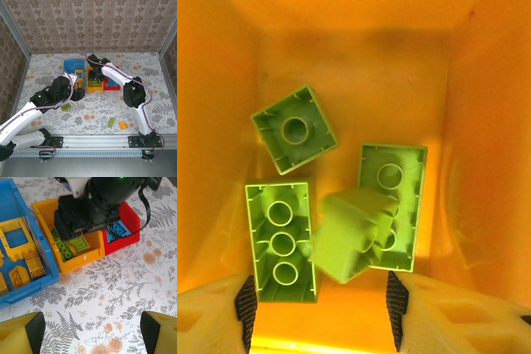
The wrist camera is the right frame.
Q1. Check whether the lime green brick seen at <354, 235> lies right of the TCP. Reply YES or NO.
A1. YES

Q2. How far is the orange-yellow bin seen at <189, 147> laterally from where the fingertips are? Answer in centimetres. Number only. Count left as positive.
A2. +4.5

Q3. Estimate depth: the lime green brick seen at <354, 235>. Answer in centimetres. Number only.
A3. 11.3

Q4. What forward advance puts the fingertips level with the orange-yellow bin seen at <189, 147>? Answer in centimetres. Number only.
A4. 2.5

